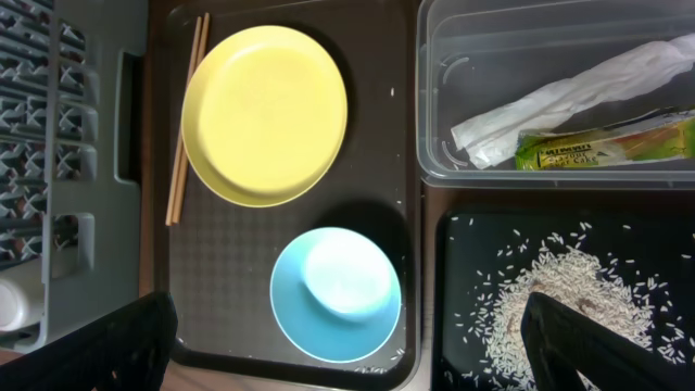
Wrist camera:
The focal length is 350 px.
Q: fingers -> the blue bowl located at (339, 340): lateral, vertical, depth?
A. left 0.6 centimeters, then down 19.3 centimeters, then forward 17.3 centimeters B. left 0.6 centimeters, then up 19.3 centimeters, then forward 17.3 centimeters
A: A
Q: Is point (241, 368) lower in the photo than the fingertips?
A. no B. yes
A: B
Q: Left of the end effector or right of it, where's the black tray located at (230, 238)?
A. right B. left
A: B
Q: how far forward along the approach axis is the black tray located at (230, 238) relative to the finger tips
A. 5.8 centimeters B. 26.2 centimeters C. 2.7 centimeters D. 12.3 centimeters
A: B
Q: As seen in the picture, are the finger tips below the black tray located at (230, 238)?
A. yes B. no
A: A
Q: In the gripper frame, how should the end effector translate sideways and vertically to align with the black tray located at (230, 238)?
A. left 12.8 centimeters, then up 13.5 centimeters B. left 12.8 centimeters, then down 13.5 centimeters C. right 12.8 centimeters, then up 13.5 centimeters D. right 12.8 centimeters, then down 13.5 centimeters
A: B
